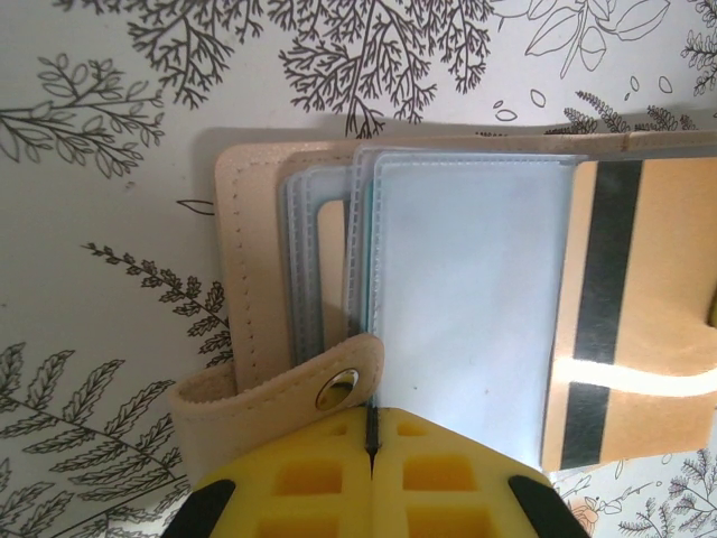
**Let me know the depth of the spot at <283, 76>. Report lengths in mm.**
78 mm

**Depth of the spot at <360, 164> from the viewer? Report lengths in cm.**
8.0 cm

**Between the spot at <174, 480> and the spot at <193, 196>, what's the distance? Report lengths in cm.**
5.8 cm

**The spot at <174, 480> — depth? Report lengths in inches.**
3.5 in

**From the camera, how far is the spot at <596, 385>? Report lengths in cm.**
11.8 cm

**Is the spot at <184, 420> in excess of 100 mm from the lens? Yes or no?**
no

